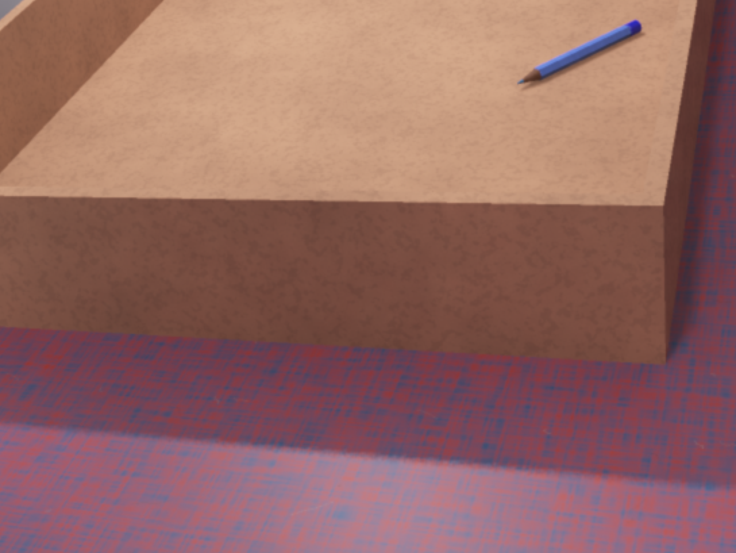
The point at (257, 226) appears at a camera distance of 21.6 inches.
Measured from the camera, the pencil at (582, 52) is 30.3 inches away.
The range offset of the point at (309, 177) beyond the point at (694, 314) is 5.5 inches.
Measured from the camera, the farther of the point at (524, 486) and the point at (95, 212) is the point at (95, 212).
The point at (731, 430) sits 19.6 inches from the camera.
